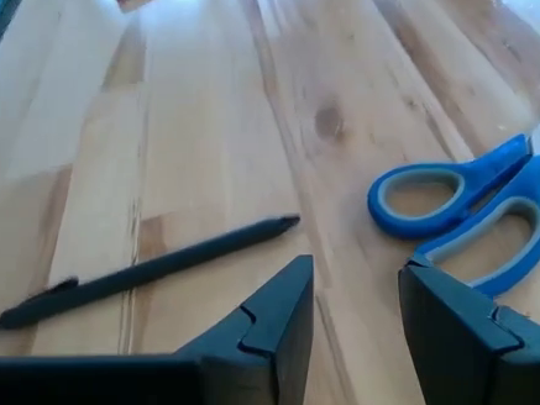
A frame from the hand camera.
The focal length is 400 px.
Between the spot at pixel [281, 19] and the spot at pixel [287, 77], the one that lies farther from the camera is the spot at pixel [281, 19].
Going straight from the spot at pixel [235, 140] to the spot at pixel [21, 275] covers 5 in.
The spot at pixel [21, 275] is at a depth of 8 in.
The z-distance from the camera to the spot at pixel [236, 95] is 10 in.
